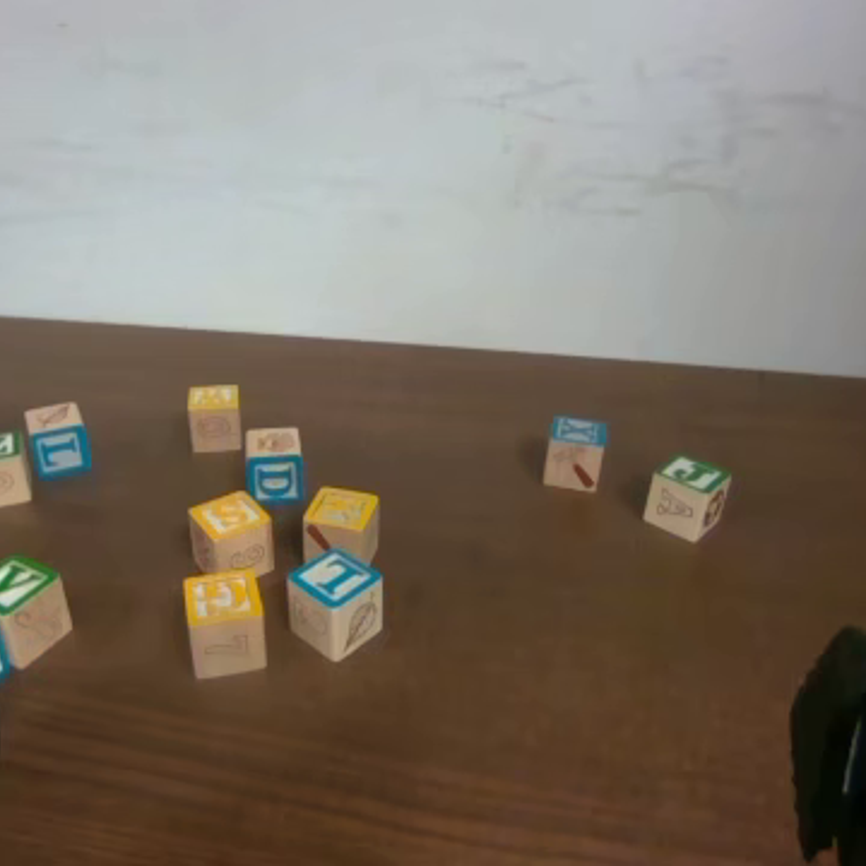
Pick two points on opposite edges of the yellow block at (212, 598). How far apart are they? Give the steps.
True size ≈ 3.0 cm
Opposite edges: (187, 602), (258, 592)
Size in the image = √((258 - 187)² + (602 - 592)²) = 72 px
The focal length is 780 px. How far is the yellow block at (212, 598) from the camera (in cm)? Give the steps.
Depth = focal length × true size / size in the image = 780 × 3.0 / 72 = 32.5 cm
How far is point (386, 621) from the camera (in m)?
0.356
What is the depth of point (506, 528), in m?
0.420
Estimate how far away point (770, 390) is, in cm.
56.4
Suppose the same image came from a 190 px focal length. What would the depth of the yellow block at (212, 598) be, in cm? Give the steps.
Depth = focal length × true size / size in the image = 190 × 3.0 / 72 = 7.9 cm
